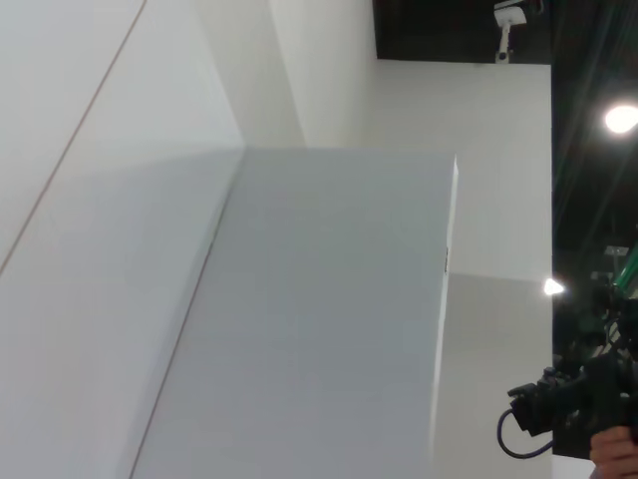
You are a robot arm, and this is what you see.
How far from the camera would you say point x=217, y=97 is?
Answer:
1030 millimetres
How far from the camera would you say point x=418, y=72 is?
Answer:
2685 millimetres
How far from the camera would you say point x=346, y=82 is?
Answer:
2076 millimetres
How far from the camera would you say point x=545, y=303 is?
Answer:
2049 millimetres
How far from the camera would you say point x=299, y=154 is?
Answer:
1106 millimetres
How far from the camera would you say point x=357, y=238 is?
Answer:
985 millimetres
